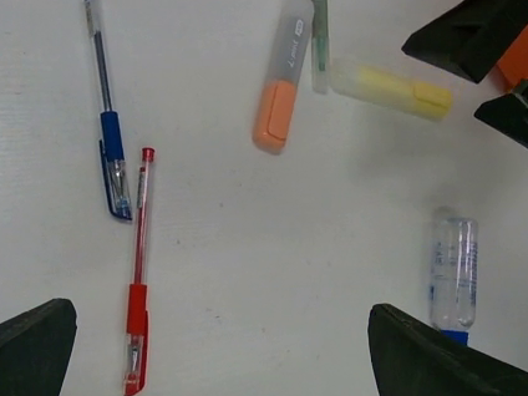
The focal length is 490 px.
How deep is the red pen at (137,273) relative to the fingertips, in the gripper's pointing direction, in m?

Estimated 0.095 meters.

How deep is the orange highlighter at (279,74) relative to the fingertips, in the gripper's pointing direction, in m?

Estimated 0.234 meters.

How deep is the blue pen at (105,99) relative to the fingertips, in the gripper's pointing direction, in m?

Estimated 0.173 meters.

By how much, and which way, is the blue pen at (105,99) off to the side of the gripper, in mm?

74 millimeters left.

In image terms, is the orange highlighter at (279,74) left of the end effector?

No.

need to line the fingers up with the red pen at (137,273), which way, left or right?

The answer is left.

